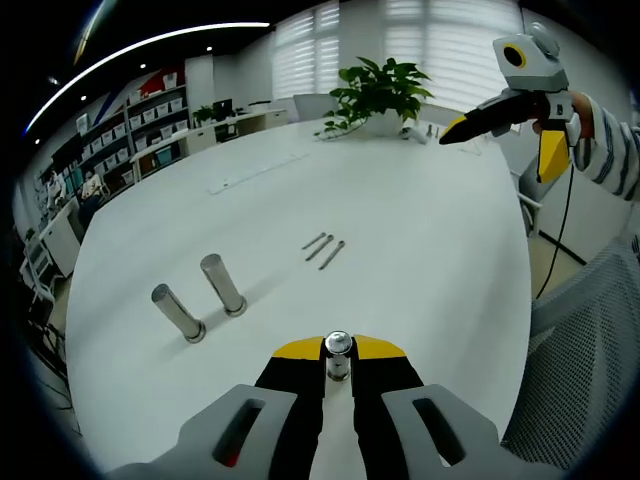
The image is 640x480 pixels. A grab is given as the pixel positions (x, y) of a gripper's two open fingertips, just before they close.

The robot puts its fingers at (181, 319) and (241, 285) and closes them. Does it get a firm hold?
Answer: No

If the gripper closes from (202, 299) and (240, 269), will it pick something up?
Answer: Yes

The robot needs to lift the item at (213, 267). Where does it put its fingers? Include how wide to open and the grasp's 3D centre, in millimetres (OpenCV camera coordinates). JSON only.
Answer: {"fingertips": [[204, 297], [242, 275]], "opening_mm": 42, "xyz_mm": [-99, 36, 168]}

